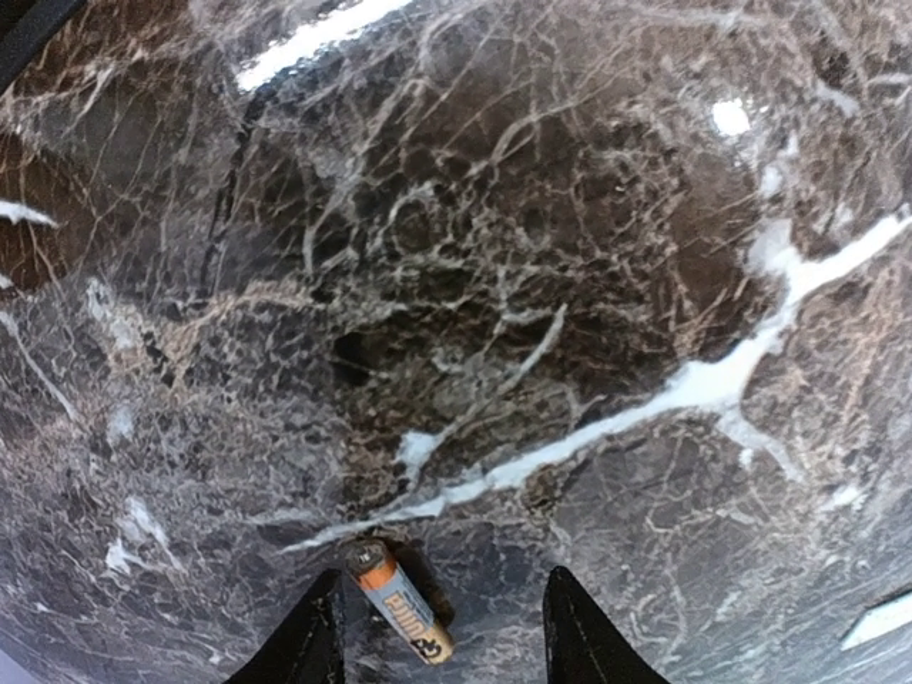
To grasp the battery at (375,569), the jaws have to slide left.
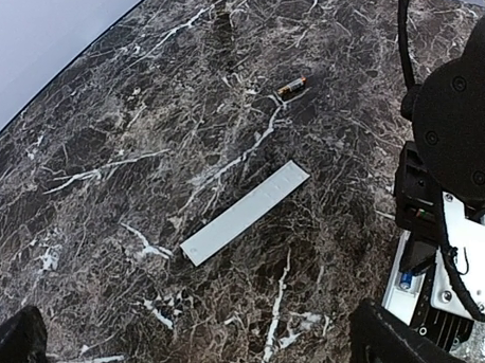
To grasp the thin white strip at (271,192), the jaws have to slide right.
